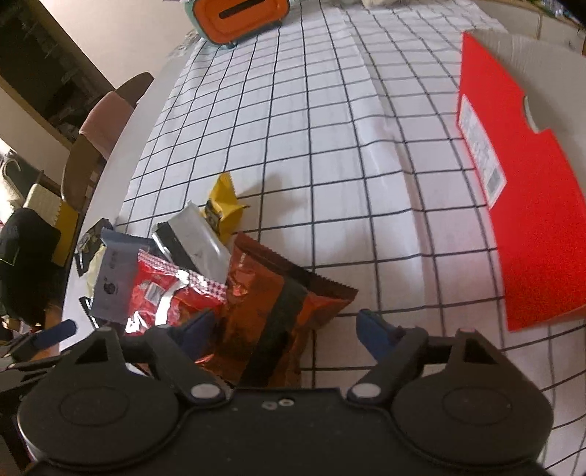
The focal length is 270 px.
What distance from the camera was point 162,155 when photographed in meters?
0.344

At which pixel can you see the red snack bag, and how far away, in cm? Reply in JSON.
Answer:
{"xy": [164, 293], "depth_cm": 18.2}

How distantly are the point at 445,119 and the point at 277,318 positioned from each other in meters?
0.255

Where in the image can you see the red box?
(527, 204)

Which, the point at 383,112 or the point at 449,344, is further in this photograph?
the point at 383,112

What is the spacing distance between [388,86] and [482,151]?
0.504ft

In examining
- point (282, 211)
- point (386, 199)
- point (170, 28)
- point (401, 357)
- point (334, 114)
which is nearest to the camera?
point (401, 357)

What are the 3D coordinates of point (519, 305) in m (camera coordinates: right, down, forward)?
(0.150, 0.037, 0.127)

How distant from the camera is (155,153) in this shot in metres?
0.355

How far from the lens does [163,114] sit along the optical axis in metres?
0.403

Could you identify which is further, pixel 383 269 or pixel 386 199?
pixel 386 199

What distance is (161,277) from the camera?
0.193 meters

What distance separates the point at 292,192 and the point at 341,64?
0.740 feet

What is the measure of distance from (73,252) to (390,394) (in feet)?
6.546

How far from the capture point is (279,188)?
252 millimetres

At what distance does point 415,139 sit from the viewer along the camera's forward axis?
22.8 cm

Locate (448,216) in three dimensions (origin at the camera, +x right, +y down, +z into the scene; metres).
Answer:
(0.128, -0.026, 0.191)

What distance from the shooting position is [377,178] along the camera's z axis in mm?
223

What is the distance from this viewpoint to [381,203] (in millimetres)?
213
